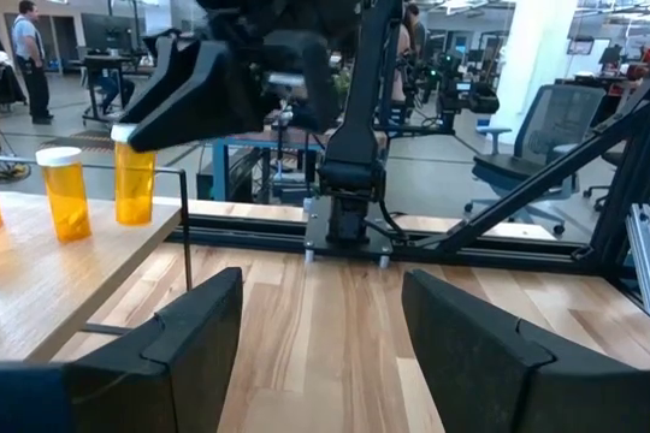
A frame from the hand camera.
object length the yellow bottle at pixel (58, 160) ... 6 cm
